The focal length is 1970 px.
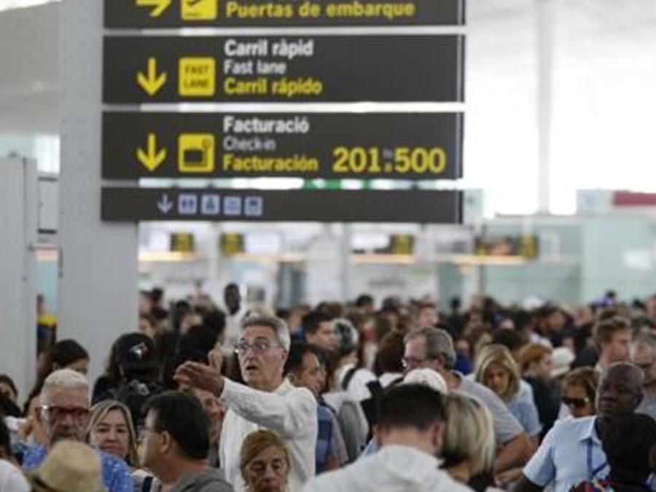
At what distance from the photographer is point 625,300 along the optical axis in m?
42.1

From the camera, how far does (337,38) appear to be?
13.0 meters

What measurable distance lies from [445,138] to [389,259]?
31.1m

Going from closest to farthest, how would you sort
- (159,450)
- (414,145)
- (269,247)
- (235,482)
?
(159,450) → (235,482) → (414,145) → (269,247)

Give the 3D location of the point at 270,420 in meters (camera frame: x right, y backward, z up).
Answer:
(-0.24, -8.00, -0.71)

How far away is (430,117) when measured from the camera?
1295cm

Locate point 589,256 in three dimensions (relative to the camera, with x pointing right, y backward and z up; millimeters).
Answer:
(5743, -43317, -240)

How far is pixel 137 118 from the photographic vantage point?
523 inches

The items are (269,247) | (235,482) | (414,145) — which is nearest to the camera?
(235,482)

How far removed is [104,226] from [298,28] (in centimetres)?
189

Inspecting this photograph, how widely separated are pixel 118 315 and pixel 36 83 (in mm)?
21896

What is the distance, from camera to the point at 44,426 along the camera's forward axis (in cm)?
819

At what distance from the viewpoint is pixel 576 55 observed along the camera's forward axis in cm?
4182

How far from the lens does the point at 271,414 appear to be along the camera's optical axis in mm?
7953

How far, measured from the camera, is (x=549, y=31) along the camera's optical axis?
3603 centimetres

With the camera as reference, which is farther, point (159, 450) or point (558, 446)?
point (558, 446)

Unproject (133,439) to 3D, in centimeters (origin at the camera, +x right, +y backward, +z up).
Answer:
(-79, -806, -79)

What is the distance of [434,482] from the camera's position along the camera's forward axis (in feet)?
18.1

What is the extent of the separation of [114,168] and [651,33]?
25638 mm

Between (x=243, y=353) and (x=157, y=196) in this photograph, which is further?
(x=157, y=196)

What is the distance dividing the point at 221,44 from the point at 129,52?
0.67 meters

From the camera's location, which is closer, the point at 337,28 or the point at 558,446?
the point at 558,446

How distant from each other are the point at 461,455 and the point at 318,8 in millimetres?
7317
